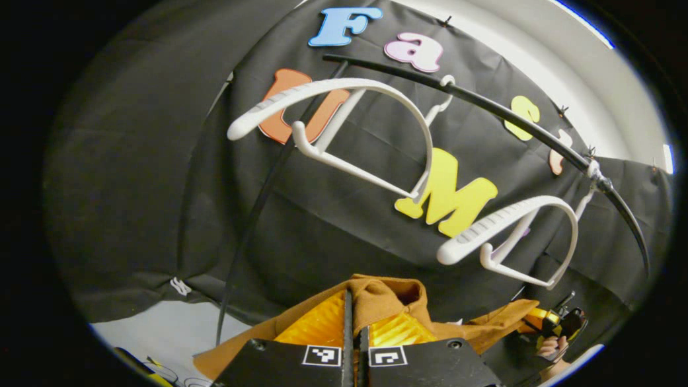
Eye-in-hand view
Give the depth of the point at column 323, row 273 relative to the camera. (Unit: mm) Looks like 781 mm.
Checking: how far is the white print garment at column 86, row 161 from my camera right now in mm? The camera can't see the white print garment from here.
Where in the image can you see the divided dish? This image doesn't seem to have a divided dish in it.
Point to the brown garment. column 386, row 300
